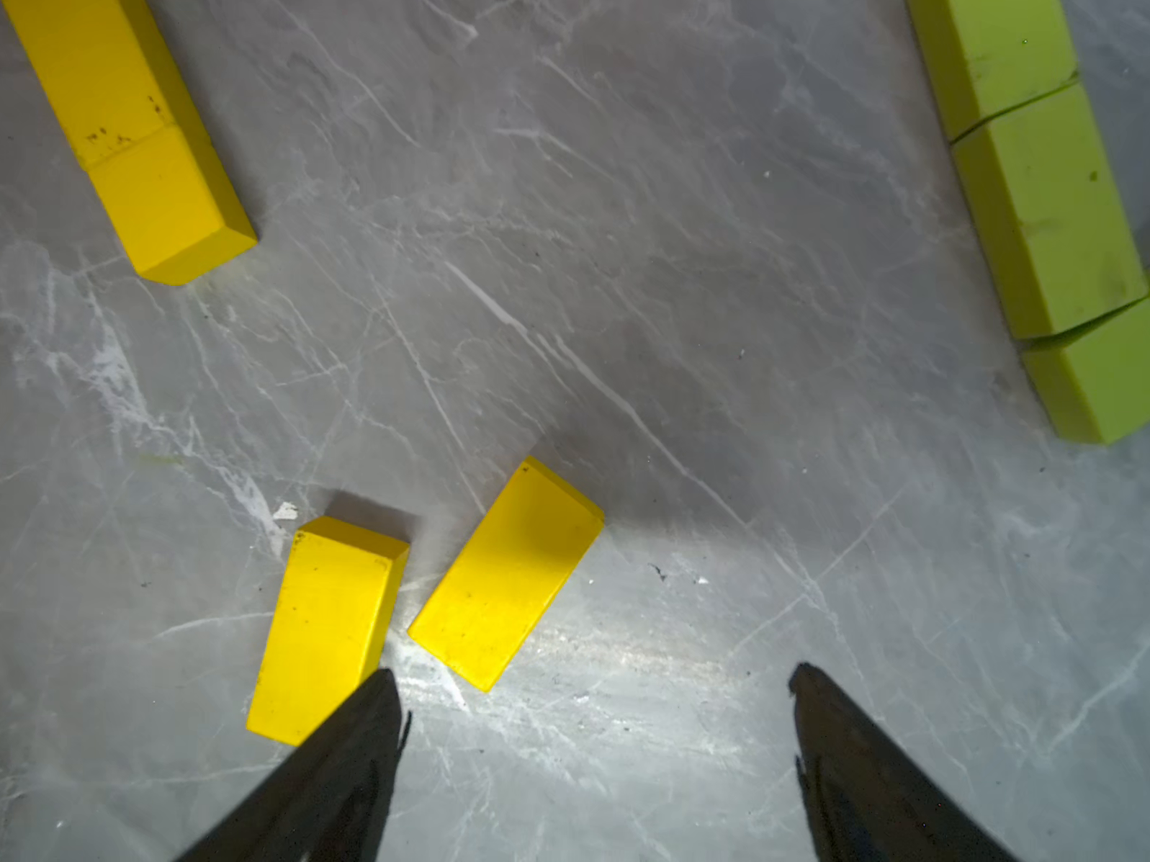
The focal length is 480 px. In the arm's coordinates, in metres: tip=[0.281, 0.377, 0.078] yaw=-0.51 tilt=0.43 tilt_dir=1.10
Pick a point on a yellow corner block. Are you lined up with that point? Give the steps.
Yellow corner block: pixel (91, 41)
Going straight down, the gripper lands at: (604, 578)
Gap right in the picture ≈ -0.146 m
Gap up in the picture ≈ 0.148 m
Picture right, in the arm's axes = (cos(yaw), sin(yaw)) = (cos(-0.51), sin(-0.51)) = (0.873, -0.488)
Picture up, in the arm's axes = (-sin(yaw), cos(yaw)) = (0.488, 0.873)
Move = gap right × picture right + gap up × picture up = -0.146 × (0.873, -0.488) + 0.148 × (0.488, 0.873) = (-0.055, 0.200) m
New position = tip + move = (0.281, 0.377) + (-0.055, 0.200) = (0.226, 0.577) m
Length of the move = √((-0.055)² + 0.200²) = 0.207 m
Lined up (within 0.02 m)? 0.207 ≥ 0.02, so no
